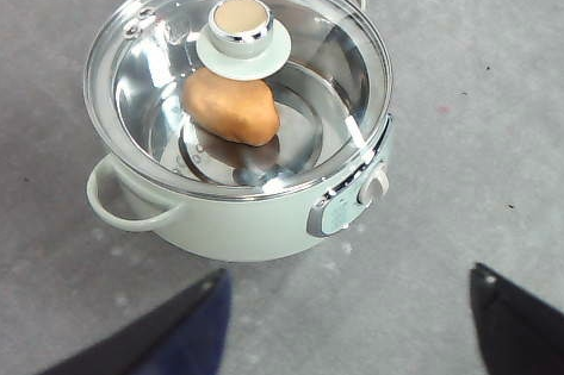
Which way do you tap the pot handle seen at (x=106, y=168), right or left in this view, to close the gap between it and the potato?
right
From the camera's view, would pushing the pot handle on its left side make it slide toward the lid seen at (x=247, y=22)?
yes
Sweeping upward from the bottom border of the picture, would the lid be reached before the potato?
no
